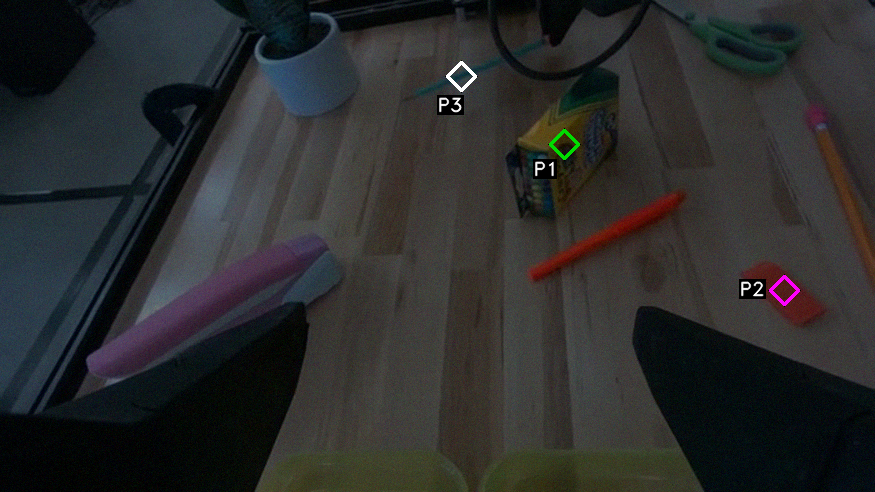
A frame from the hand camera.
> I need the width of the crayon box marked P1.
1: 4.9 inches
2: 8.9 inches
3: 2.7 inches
1
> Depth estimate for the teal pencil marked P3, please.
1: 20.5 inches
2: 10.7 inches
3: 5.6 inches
1
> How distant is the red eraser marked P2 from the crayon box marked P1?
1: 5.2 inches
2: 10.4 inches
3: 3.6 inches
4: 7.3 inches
4
